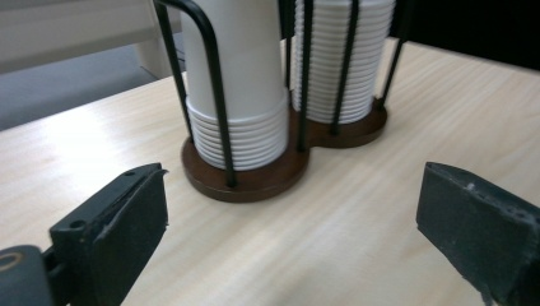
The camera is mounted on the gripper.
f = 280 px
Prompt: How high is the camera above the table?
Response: roughly 15.4 centimetres

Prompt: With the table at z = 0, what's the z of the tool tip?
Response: roughly 7.5 centimetres

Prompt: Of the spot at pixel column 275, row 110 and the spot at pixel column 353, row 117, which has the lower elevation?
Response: the spot at pixel column 353, row 117

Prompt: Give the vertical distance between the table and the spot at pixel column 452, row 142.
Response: roughly 0.0 centimetres

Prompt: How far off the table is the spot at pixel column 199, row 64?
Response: roughly 9.0 centimetres

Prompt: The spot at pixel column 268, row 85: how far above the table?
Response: roughly 7.4 centimetres

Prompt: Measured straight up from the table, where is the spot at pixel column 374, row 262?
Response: roughly 0.0 centimetres

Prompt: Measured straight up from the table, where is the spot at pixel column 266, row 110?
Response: roughly 5.8 centimetres

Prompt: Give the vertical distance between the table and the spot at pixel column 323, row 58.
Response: roughly 7.2 centimetres

